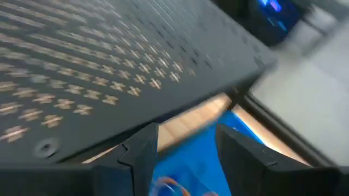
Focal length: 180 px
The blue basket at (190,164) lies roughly 13.6 cm from the fingertips.
